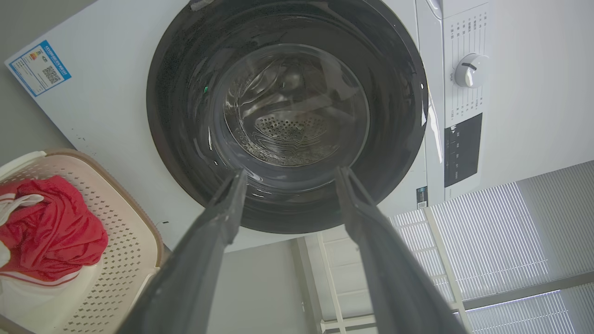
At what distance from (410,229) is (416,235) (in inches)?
2.35

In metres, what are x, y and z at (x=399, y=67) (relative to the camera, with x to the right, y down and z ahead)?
(0.162, -0.147, 0.350)

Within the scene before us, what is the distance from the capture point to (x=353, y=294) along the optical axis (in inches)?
73.30

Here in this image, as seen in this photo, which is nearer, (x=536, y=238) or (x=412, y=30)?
(x=412, y=30)

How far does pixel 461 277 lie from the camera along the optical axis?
67.00 inches

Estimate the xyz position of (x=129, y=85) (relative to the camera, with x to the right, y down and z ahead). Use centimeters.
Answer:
(-29.9, -13.7, 40.1)

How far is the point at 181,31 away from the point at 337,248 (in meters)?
2.034

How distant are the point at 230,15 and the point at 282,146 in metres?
0.272

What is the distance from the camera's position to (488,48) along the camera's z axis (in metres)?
0.385

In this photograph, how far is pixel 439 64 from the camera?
0.388 m

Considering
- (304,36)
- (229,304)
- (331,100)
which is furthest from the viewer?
(229,304)

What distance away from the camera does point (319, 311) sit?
6.234 feet

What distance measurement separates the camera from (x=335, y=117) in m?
0.457

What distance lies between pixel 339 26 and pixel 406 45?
0.106 metres

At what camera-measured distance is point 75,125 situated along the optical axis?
444mm

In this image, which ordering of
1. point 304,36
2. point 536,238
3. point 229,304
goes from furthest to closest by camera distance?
point 536,238, point 229,304, point 304,36

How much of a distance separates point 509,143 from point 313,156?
17.73 inches

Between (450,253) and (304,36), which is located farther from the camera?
(450,253)

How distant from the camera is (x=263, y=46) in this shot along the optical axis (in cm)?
37.2

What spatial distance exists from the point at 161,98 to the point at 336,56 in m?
0.303

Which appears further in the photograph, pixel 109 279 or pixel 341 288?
pixel 341 288

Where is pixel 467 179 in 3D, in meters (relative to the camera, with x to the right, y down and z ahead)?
(0.405, 0.043, 0.525)

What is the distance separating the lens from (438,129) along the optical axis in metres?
0.449
